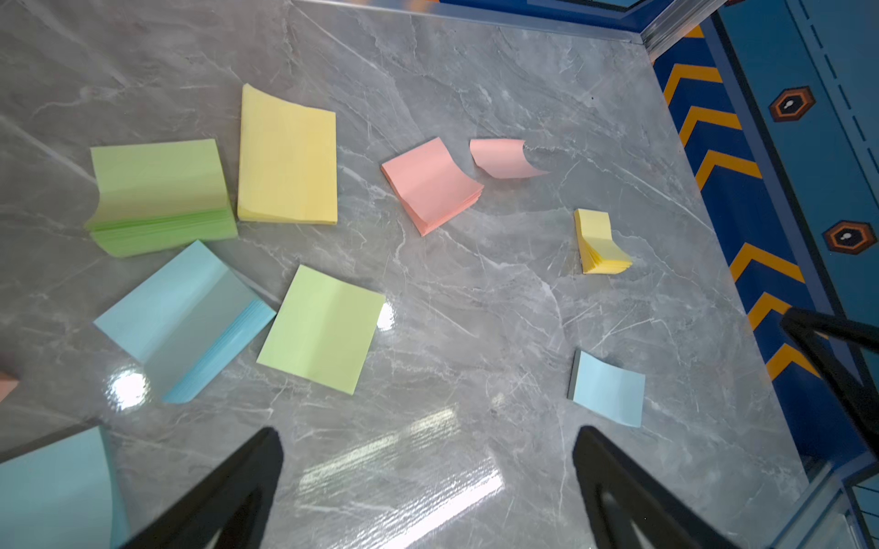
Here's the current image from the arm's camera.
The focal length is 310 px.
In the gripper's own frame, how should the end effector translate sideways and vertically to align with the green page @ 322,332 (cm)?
Left 8.7 cm / down 6.6 cm
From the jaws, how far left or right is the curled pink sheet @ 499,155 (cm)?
Right 8.2 cm
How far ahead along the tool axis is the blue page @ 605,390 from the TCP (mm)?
185 mm
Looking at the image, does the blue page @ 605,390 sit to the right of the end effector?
Yep
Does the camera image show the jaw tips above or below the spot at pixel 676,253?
Below
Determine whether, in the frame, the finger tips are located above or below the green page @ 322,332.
Below
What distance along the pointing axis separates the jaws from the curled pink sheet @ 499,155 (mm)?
317 mm
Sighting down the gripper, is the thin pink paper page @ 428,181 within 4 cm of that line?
Yep
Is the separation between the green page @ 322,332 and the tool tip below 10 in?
Yep
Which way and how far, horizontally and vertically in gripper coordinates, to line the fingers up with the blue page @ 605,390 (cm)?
Right 19.5 cm / down 17.8 cm
